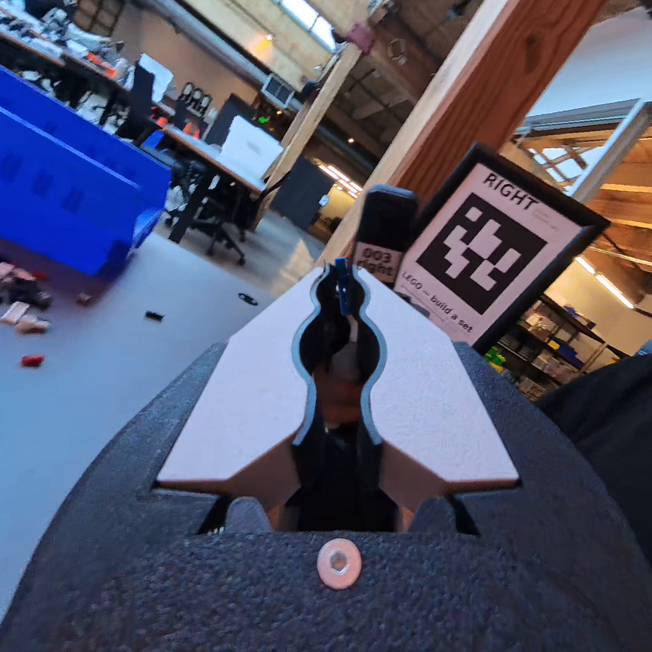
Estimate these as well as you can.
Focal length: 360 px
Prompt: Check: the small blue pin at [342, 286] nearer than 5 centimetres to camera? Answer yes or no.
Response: no

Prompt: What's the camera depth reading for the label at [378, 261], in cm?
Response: The camera is 31.0 centimetres from the label at [378, 261].

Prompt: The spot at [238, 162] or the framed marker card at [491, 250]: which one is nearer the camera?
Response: the framed marker card at [491, 250]

